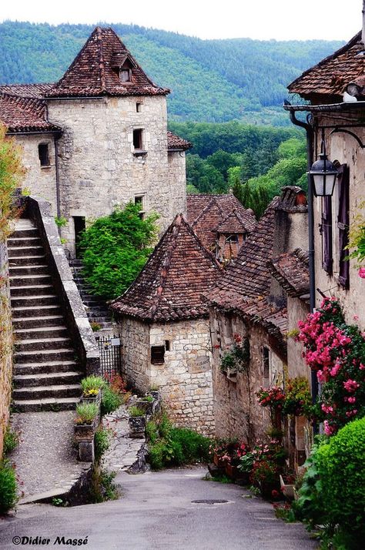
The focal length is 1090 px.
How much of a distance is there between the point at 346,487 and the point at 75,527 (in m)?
3.70

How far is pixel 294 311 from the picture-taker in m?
16.0

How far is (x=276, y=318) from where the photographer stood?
17641 millimetres

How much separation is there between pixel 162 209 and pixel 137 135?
10.6 ft

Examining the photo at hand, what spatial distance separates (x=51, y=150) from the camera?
138 ft

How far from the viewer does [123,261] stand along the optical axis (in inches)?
1612

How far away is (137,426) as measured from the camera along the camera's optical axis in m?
24.3

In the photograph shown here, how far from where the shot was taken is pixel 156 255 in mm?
27734

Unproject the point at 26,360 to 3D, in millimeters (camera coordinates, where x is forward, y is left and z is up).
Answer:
(17031, 2430, -1338)

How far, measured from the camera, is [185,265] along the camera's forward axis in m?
27.3

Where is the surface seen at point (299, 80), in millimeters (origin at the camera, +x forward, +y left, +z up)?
(13867, -1490, 2467)

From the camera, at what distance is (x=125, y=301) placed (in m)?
27.7

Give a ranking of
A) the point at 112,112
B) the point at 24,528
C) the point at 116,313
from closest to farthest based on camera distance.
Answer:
1. the point at 24,528
2. the point at 116,313
3. the point at 112,112

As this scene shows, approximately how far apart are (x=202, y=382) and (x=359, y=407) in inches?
606

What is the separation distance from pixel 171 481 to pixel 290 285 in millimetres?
6178

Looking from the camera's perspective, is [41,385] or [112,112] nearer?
[41,385]

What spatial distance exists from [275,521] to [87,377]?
4.31 m

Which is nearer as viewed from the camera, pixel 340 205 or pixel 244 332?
pixel 340 205

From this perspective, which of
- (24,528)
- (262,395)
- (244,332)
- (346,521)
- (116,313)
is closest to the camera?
(346,521)

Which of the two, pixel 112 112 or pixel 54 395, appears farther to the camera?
pixel 112 112

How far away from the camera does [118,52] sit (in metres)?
42.8

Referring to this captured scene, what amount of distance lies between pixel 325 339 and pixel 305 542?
2347mm

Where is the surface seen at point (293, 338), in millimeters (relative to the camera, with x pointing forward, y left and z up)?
(16062, -1635, -934)
